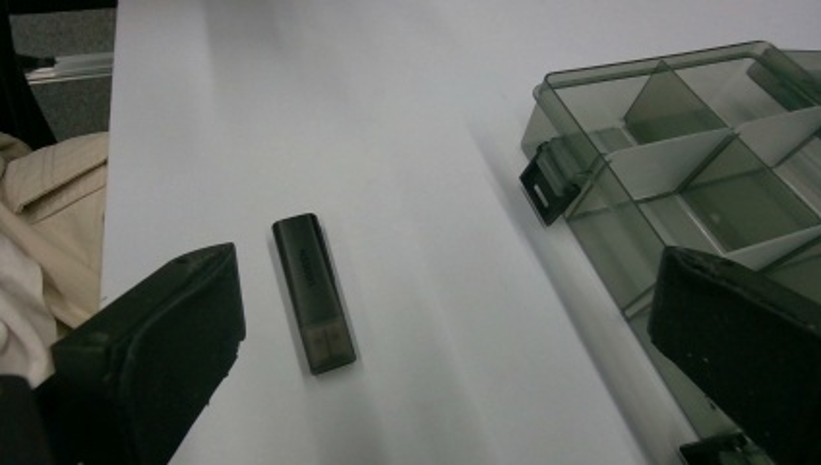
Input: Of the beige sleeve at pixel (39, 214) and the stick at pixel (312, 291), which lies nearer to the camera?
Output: the stick
